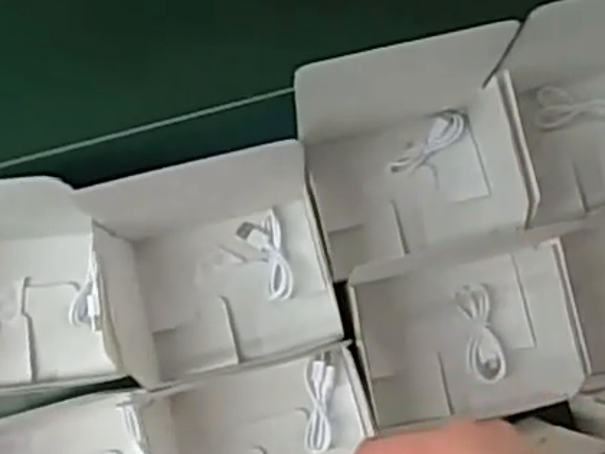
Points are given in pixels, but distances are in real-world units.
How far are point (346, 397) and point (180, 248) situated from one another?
17.3cm

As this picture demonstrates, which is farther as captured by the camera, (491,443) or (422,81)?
(422,81)

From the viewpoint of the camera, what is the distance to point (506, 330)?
2.266 feet

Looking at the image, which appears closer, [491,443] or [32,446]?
[491,443]

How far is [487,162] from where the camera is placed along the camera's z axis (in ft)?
2.32

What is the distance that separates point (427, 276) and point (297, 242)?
10.5cm

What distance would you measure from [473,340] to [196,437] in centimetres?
22.7

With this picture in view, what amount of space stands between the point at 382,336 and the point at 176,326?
161mm

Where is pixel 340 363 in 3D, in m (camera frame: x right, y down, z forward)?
(0.030, 0.106, 0.680)

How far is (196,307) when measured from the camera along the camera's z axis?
690mm

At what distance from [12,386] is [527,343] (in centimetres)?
40.0

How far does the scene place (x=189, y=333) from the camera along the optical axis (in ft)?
2.26

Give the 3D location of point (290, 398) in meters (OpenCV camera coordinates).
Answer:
(-0.009, 0.133, 0.684)

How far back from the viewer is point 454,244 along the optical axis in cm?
69.0

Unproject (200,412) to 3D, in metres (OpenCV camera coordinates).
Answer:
(-0.078, 0.143, 0.683)

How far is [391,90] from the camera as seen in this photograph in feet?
2.35

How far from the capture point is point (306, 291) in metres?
0.69

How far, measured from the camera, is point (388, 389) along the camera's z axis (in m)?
0.69

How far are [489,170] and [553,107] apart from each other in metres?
0.07

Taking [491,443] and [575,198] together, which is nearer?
[491,443]

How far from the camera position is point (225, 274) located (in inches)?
27.20
